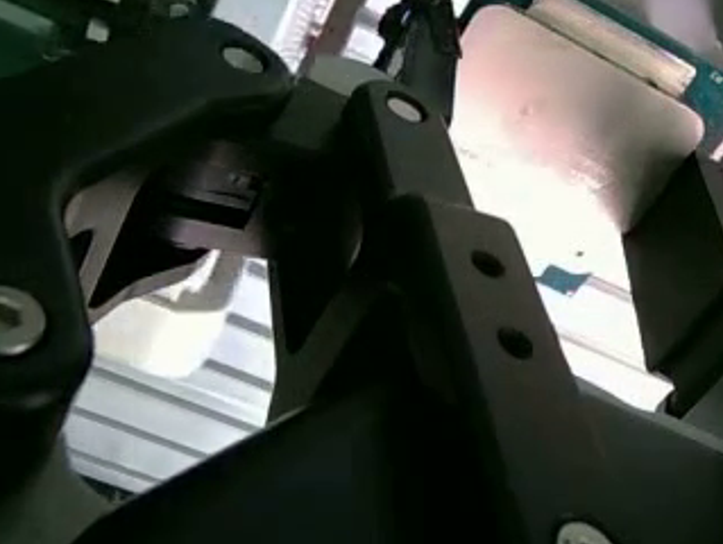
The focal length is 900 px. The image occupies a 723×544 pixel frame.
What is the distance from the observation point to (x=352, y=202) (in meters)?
0.106

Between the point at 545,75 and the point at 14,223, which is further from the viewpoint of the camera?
the point at 545,75

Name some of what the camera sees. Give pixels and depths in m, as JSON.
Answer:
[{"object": "cpu", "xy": [565, 119], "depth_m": 0.144}]

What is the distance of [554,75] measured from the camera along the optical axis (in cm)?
13.9

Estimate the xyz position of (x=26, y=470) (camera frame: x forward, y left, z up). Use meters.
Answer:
(0.071, 0.024, -0.014)

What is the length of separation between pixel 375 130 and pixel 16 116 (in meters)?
0.038

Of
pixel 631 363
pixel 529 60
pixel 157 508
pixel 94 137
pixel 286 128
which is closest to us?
pixel 157 508

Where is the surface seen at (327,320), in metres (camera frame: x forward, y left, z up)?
(0.102, 0.004, -0.005)

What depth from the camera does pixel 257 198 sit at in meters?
0.110

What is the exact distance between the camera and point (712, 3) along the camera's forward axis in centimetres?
35.3

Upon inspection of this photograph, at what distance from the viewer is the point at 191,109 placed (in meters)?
0.098

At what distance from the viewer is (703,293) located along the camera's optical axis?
0.424ft

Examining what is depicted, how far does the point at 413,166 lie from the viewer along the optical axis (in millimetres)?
101

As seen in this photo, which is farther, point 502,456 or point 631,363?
point 631,363

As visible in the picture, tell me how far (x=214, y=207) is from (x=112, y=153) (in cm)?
2.3

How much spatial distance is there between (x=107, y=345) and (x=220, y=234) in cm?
19.3

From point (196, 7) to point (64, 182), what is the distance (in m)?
0.318

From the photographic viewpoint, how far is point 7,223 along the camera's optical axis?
0.077m
